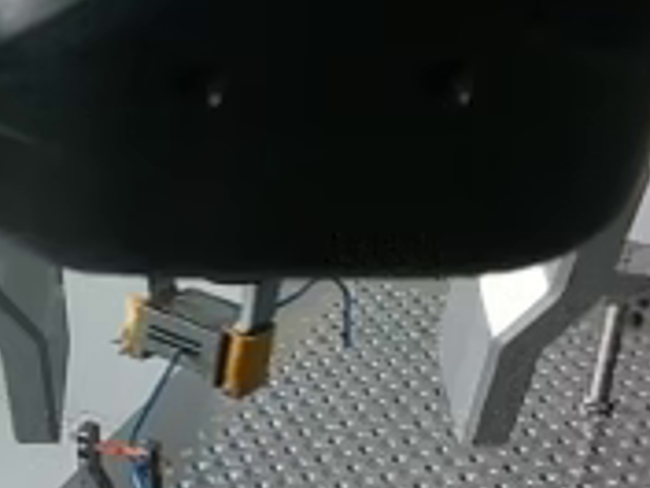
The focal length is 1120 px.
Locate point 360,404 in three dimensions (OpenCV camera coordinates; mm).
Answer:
(22, 101, 709)

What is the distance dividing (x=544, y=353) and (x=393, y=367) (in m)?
0.102

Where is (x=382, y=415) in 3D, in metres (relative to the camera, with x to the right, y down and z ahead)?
(0.036, 0.106, 0.699)

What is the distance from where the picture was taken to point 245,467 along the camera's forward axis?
2.109ft

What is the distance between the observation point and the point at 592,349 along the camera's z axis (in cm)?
77.8

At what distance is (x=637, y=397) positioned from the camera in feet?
2.394

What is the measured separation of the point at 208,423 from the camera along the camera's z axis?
2.236 ft

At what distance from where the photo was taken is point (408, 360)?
2.494 feet

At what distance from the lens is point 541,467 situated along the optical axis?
0.660m

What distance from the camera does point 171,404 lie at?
699 mm

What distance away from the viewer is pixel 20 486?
1.676m
